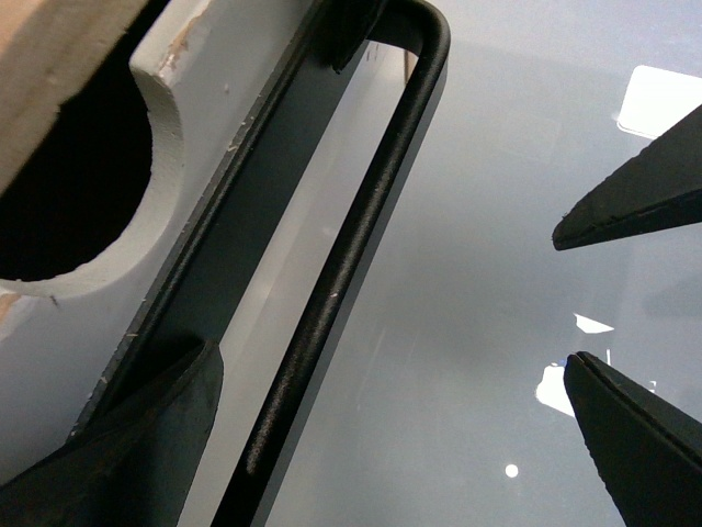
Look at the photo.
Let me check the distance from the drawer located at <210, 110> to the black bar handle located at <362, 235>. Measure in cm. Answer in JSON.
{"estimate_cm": 3.9}
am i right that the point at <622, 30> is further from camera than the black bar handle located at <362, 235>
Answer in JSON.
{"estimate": true}
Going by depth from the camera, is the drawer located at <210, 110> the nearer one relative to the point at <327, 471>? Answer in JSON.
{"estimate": true}
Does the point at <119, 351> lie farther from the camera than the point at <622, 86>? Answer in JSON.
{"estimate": false}
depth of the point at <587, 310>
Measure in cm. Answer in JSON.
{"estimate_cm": 24.4}
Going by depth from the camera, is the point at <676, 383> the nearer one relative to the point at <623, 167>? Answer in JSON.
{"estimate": false}
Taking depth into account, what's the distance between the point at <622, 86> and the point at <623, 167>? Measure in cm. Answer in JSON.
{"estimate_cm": 24.7}
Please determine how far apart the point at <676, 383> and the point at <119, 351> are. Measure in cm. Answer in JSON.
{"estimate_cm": 25.8}
